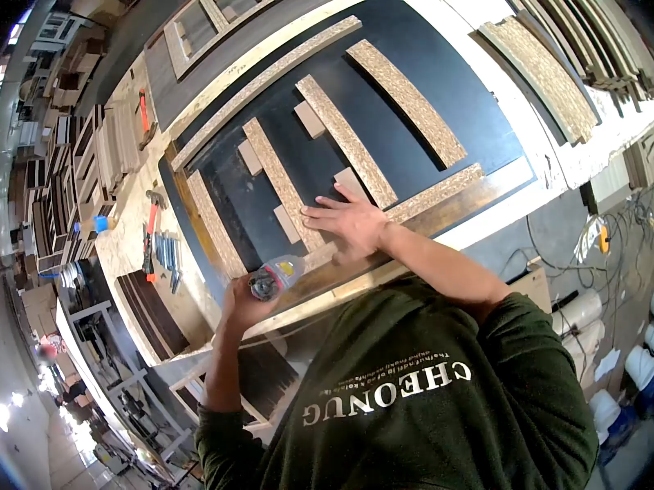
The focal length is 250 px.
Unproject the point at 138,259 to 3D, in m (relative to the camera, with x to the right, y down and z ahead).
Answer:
(-0.682, 0.047, 0.719)

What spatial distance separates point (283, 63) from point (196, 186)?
355 mm

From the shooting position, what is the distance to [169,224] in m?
0.645

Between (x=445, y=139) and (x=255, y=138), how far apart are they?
0.375 m

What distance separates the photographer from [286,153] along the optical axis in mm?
477

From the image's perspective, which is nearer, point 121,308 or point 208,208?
point 208,208

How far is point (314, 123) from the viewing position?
447 mm

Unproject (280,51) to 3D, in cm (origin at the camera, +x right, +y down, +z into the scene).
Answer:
(-10.8, -44.6, 44.5)

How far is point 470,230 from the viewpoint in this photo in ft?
1.420

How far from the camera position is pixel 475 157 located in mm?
378

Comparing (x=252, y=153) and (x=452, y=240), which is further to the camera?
(x=252, y=153)

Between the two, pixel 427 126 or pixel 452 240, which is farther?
pixel 452 240

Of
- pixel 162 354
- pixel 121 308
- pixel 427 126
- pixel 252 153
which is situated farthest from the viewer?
pixel 121 308

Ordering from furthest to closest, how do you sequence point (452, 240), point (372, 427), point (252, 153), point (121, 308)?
point (121, 308) > point (252, 153) > point (452, 240) > point (372, 427)

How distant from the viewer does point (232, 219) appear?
0.547m

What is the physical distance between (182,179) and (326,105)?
0.407 metres

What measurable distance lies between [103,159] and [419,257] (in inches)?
44.22

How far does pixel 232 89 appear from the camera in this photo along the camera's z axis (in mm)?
491

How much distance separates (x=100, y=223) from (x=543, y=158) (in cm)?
140.1

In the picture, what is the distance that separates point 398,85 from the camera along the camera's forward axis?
38.5 centimetres

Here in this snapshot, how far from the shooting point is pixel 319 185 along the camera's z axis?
471 mm

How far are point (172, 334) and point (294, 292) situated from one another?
495 mm

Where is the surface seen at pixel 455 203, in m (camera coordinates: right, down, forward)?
(0.228, -0.074, 0.400)
